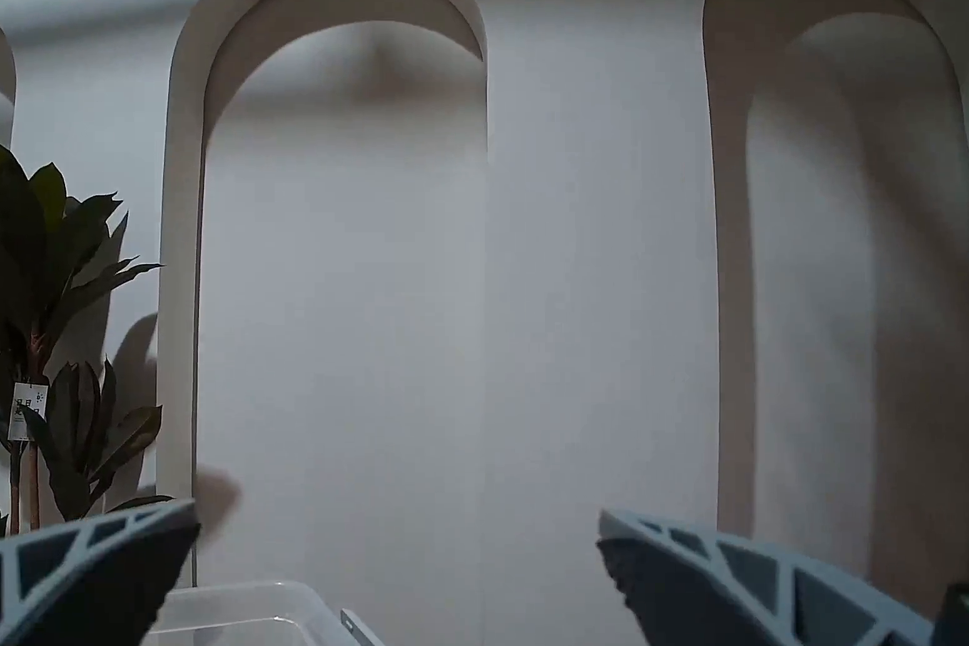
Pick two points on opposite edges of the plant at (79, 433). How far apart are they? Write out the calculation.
Physical size ≈ 22.3 cm
Edge pixels: (47, 403), (118, 469)
Apparent size = sqrt((118 - 47)^2 + (469 - 403)^2) = 97 px
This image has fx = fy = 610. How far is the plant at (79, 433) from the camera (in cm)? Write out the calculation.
Depth = focal length * physical size / apparent size = 610 * 22.3 / 97 = 140.2 cm
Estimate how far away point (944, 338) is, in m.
1.358
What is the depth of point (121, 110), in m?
1.524
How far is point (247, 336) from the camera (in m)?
1.641
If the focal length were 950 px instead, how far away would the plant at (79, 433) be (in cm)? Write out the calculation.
Depth = focal length * physical size / apparent size = 950 * 22.3 / 97 = 218.4 cm
